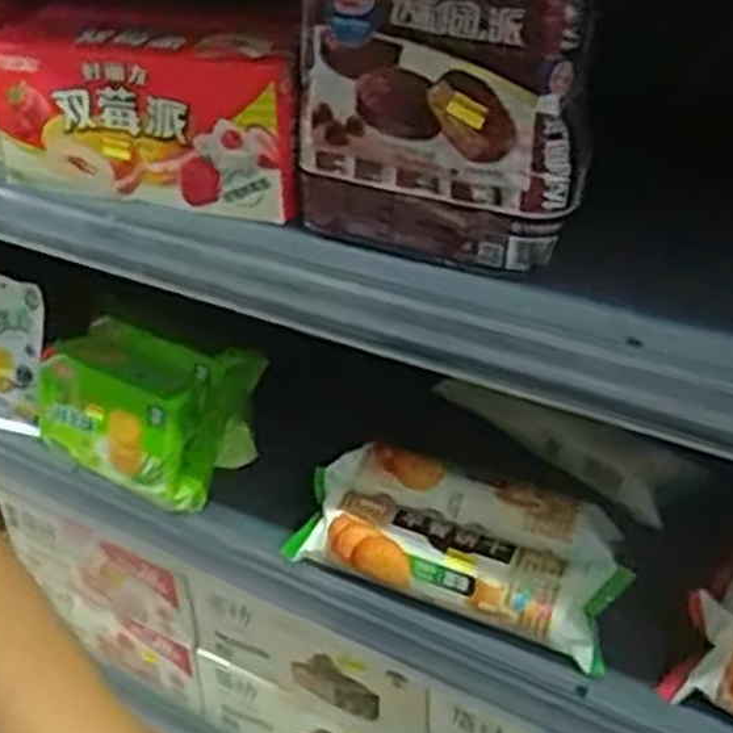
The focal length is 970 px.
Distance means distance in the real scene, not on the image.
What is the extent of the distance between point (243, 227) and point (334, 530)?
24.3 centimetres

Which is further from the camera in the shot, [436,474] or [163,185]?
[436,474]

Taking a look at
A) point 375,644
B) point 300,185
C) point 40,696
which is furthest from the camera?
point 375,644

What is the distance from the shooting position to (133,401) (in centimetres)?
77.3

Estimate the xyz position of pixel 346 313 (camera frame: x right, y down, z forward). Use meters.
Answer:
(-0.013, -0.033, 0.594)

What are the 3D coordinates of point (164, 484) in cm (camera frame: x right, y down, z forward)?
(-16.5, 9.5, 78.7)

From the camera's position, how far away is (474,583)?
686 millimetres

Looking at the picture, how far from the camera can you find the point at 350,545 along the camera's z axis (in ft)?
2.362

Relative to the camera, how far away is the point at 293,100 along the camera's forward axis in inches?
22.72

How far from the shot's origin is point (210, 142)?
1.963ft

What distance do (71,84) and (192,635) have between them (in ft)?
1.723

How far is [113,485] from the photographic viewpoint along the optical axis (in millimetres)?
818

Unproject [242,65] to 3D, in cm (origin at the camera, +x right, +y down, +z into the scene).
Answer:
(-7.4, -18.0, 56.7)

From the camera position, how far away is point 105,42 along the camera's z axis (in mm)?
601

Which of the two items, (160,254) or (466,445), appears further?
(466,445)

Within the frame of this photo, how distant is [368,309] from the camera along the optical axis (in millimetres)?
584

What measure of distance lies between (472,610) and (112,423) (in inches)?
12.64

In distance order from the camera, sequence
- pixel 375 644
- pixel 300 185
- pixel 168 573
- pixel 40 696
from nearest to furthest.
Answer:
1. pixel 40 696
2. pixel 300 185
3. pixel 375 644
4. pixel 168 573

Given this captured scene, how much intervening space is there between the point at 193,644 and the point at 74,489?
189 mm

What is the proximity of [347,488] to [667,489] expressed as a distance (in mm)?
245

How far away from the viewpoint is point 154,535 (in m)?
0.814

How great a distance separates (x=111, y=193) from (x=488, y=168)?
0.266 metres
